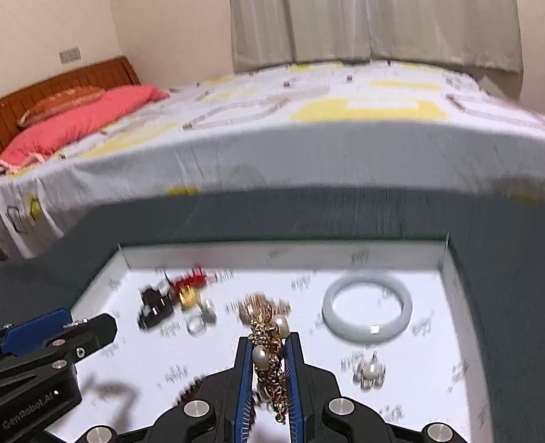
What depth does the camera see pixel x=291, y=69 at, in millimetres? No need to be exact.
Around 1569 millimeters.
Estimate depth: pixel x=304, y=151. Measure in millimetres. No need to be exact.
Roughly 473 millimeters from the viewpoint.
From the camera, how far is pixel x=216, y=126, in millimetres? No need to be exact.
Roughly 586 millimeters from the viewpoint.
